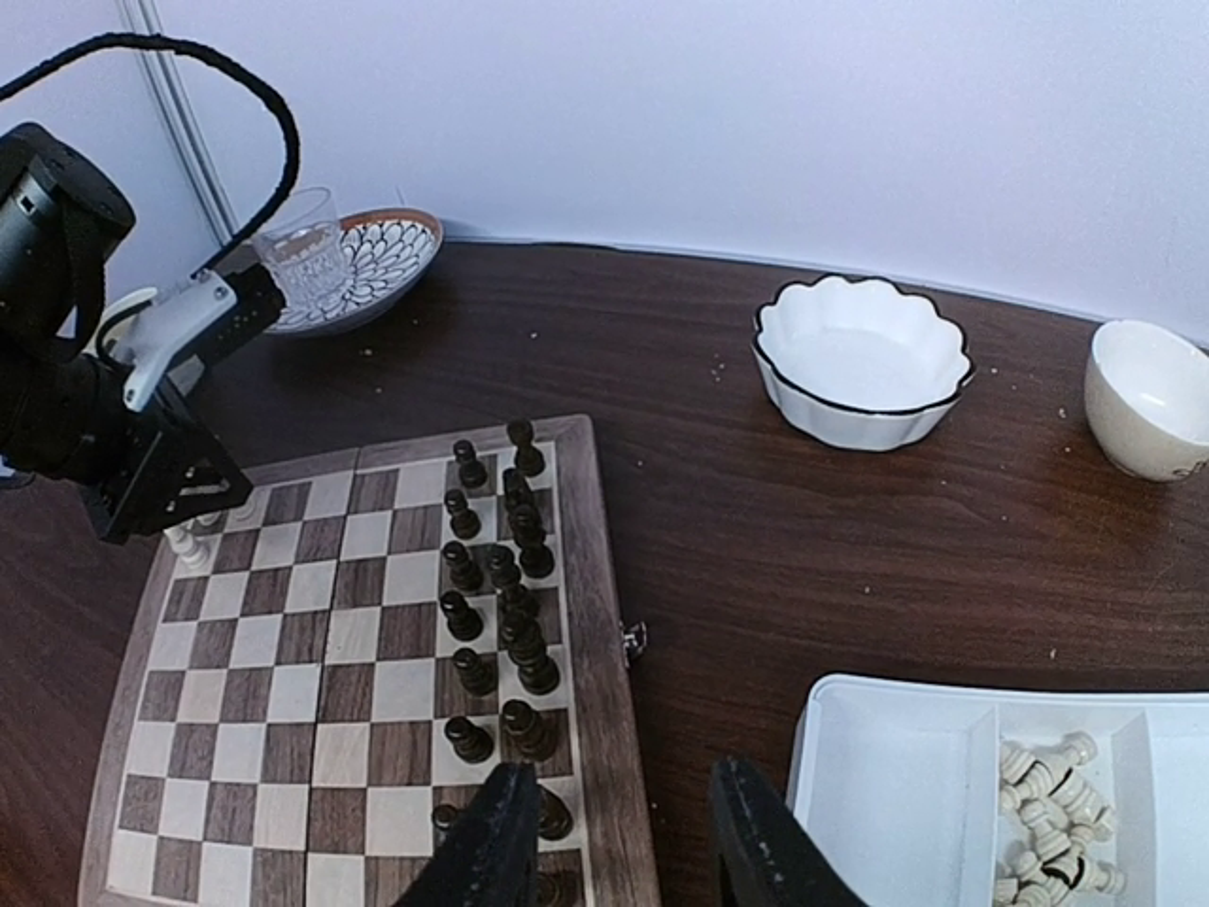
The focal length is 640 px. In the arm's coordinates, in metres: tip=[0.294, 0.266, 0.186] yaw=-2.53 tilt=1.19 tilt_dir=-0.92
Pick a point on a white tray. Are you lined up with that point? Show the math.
White tray: at (896, 760)
Going straight down, the gripper lands at: (678, 888)
Offset right in the picture ≈ 0.098 m
Offset up in the picture ≈ 0.045 m
Picture right, in the arm's axes = (cos(yaw), sin(yaw)) = (cos(-2.53), sin(-2.53)) = (-0.819, -0.574)
Picture up, in the arm's axes = (-sin(yaw), cos(yaw)) = (0.574, -0.819)
Move = offset right · picture right + offset up · picture up = 0.098 · (-0.819, -0.574) + 0.045 · (0.574, -0.819) = (-0.054, -0.093) m
New position = tip + move = (0.294, 0.266) + (-0.054, -0.093) = (0.240, 0.173) m
Distance to move = √((-0.054)² + (-0.093)²) = 0.108 m
Lined up (within 0.02 m)? 0.108 ≥ 0.02, so no
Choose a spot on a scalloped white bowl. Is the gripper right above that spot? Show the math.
Scalloped white bowl: at (862, 363)
Going straight down, the gripper lands at: (678, 888)
Offset right in the picture ≈ 0.146 m
Offset up in the picture ≈ 0.299 m
Picture right, in the arm's axes = (cos(yaw), sin(yaw)) = (cos(-2.53), sin(-2.53)) = (-0.819, -0.574)
Picture up, in the arm's axes = (-sin(yaw), cos(yaw)) = (0.574, -0.819)
Move = offset right · picture right + offset up · picture up = 0.146 · (-0.819, -0.574) + 0.299 · (0.574, -0.819) = (0.052, -0.329) m
New position = tip + move = (0.294, 0.266) + (0.052, -0.329) = (0.346, -0.063) m
Distance to move = √(0.052² + (-0.329)²) = 0.333 m
Lined up (within 0.02 m)? 0.333 ≥ 0.02, so no
